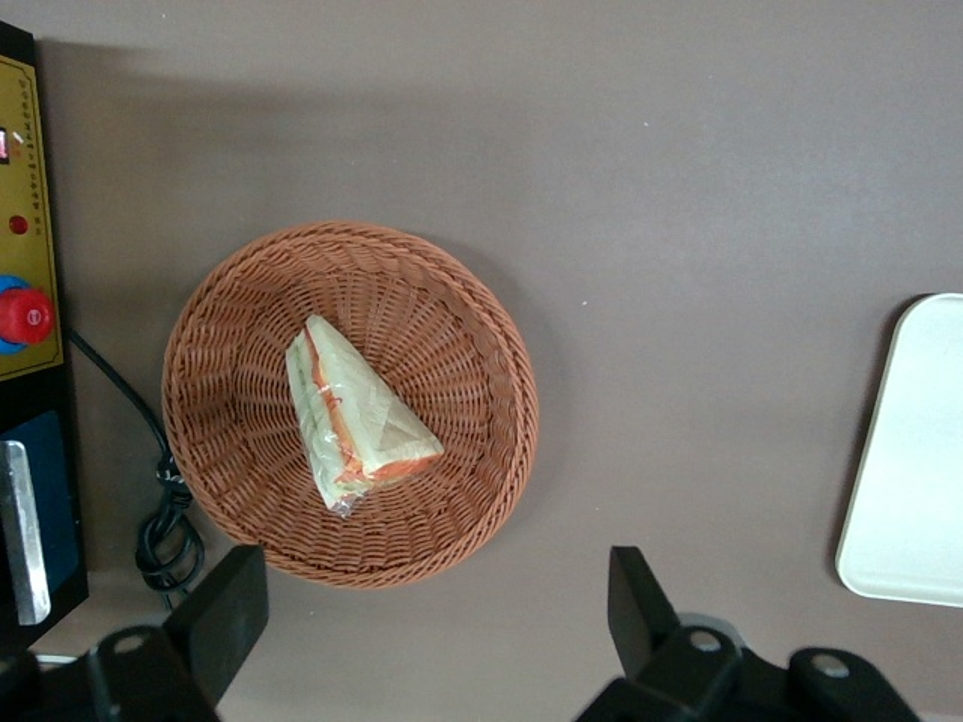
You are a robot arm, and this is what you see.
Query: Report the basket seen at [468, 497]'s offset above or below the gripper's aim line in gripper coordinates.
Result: down 10.6 centimetres
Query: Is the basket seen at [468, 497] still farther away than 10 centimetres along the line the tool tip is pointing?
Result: yes
